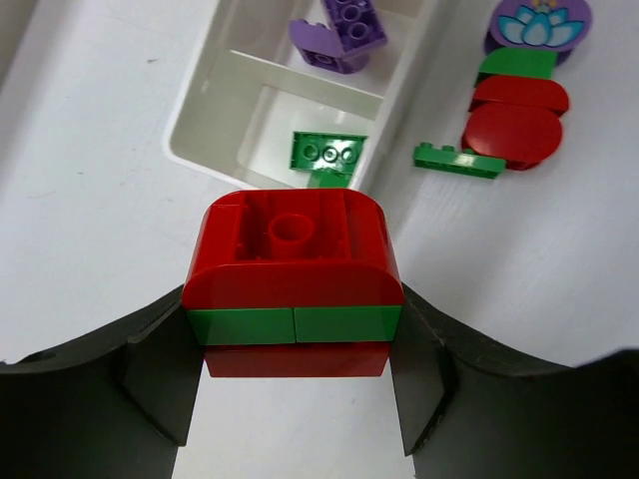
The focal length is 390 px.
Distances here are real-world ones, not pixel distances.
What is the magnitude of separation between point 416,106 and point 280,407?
284 mm

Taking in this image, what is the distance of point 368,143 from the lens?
0.234m

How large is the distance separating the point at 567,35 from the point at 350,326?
0.892 feet

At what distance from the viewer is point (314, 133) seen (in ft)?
1.049

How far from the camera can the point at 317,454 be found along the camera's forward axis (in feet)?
1.116

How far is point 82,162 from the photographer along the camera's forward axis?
1.340 feet

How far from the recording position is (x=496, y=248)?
0.989 feet

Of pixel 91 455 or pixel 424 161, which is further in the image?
pixel 424 161

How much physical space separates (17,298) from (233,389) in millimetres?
276

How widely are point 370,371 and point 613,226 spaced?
0.836 ft

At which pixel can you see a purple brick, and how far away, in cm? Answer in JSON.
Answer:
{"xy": [339, 30], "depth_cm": 28.5}

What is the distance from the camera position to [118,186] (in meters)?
0.396

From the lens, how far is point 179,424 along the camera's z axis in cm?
11.2

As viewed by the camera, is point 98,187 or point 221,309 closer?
point 221,309

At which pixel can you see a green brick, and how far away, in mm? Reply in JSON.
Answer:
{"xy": [327, 155], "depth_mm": 323}

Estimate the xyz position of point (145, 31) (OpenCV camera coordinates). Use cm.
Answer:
(-16.7, -21.2, 38.8)

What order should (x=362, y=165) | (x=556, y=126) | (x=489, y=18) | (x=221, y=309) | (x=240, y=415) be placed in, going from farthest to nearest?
(x=240, y=415) > (x=489, y=18) > (x=556, y=126) > (x=362, y=165) > (x=221, y=309)

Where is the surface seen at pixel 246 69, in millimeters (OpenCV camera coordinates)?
(-52, -138, 310)

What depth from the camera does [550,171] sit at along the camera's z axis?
29.1 centimetres
